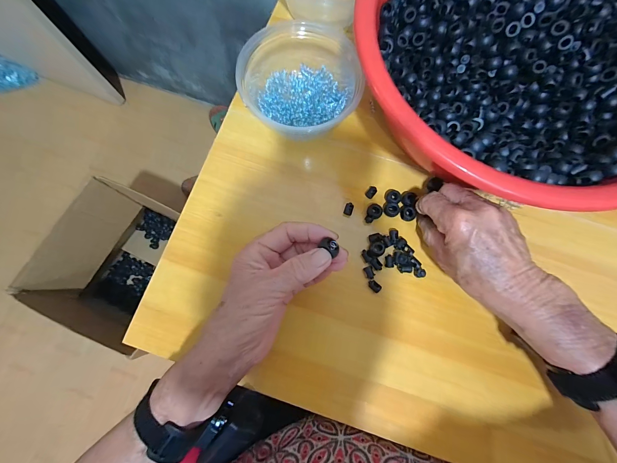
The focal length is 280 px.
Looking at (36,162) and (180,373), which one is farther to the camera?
(36,162)

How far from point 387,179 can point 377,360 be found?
8.20 inches

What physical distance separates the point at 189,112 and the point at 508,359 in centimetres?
108.2

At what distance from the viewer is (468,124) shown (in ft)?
0.946

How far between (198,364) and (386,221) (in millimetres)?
243

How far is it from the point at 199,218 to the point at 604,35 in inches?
19.16

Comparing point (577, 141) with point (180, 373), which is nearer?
point (180, 373)

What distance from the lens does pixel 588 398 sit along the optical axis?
0.211 metres

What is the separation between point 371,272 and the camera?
1.026 ft

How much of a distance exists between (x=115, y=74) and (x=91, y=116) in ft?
0.507

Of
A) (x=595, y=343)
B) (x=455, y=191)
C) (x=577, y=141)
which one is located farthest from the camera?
(x=577, y=141)

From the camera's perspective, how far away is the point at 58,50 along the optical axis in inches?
29.49

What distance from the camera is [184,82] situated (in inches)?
33.77

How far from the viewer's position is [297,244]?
0.853 feet

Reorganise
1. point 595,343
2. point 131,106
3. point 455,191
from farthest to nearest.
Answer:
point 131,106, point 455,191, point 595,343

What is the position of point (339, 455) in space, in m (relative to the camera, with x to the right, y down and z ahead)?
(0.031, 0.224, 0.279)

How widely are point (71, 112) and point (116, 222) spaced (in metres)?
0.481

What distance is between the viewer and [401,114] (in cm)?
23.7

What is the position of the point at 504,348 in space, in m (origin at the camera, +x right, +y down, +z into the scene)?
(0.210, 0.125, 0.299)

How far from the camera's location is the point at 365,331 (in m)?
0.303

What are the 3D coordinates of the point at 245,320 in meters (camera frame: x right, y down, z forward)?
(-0.047, 0.066, 0.208)

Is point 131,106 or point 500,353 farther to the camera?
point 131,106

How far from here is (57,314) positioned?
2.143 feet
